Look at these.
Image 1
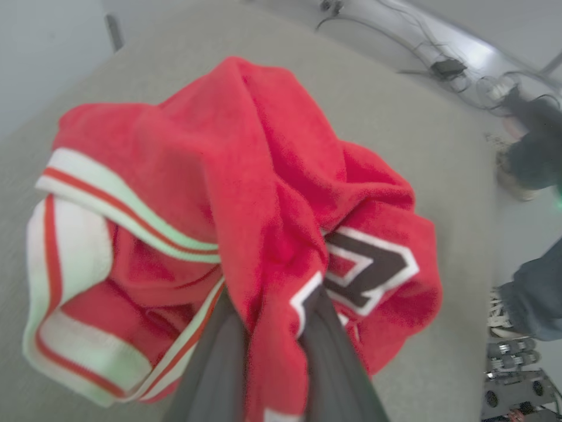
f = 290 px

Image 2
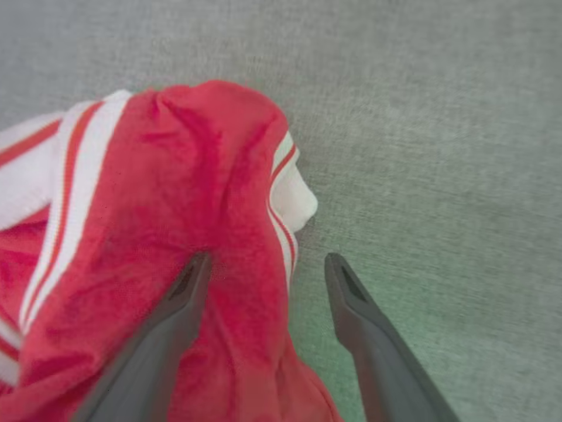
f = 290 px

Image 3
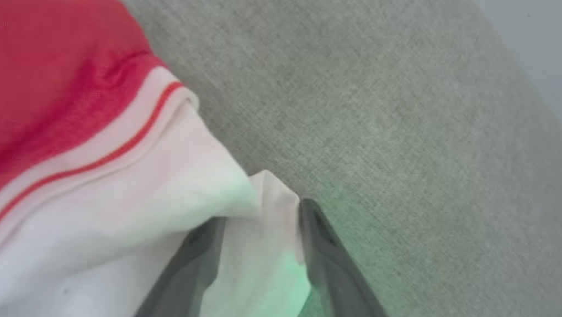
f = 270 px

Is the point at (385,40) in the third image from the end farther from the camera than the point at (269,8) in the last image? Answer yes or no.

yes

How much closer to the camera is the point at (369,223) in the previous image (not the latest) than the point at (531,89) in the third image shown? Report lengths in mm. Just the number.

50

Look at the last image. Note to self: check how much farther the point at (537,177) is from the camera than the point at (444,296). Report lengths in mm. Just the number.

35

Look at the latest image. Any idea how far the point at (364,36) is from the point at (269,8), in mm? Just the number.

46

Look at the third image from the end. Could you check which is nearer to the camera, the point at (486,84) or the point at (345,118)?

point at (345,118)

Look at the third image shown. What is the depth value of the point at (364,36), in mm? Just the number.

126

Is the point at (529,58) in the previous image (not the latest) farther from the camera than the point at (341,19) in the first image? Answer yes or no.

no

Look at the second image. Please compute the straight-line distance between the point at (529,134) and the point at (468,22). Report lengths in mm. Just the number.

57

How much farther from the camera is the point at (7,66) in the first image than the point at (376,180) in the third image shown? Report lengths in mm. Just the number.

199

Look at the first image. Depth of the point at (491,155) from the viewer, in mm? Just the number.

404

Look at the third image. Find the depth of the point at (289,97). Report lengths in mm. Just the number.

110

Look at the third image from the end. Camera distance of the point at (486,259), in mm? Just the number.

324

